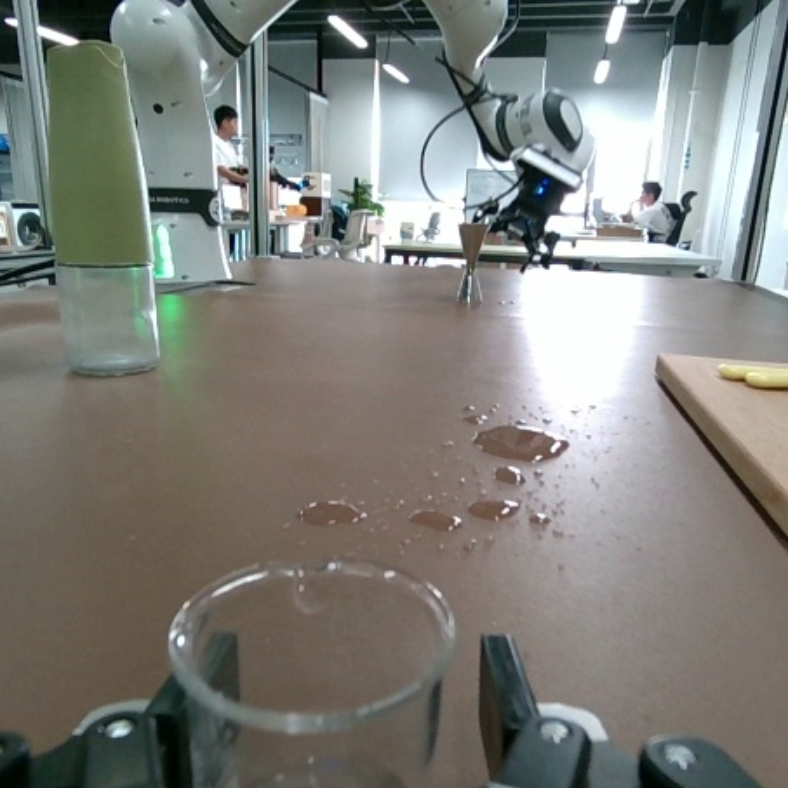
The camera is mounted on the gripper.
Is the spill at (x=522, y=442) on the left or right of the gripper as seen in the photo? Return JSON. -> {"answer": "right"}
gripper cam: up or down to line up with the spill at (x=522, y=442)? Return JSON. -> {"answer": "up"}
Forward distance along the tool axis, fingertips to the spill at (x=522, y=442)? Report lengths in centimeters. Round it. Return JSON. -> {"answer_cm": 24}
